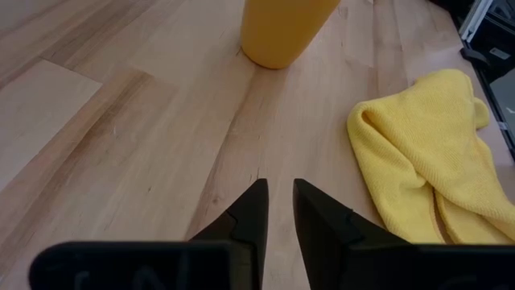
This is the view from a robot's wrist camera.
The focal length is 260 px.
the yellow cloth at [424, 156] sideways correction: 12.9 cm to the right
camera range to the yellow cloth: 21.8 cm
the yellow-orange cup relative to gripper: 0.9 cm to the right, then 7.8 cm up, then 13.5 cm forward
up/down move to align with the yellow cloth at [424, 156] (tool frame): 2.6 cm down
